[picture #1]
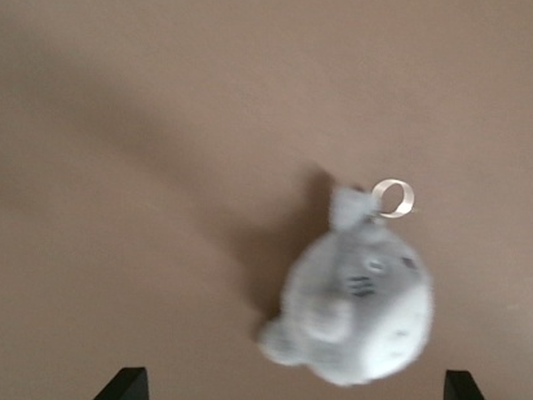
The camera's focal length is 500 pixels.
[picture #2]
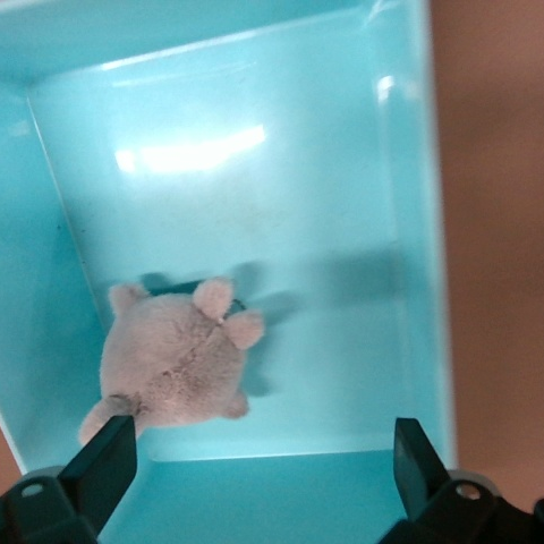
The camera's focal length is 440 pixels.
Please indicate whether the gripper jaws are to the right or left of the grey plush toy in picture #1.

left

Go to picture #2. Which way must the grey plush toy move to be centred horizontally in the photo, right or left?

right

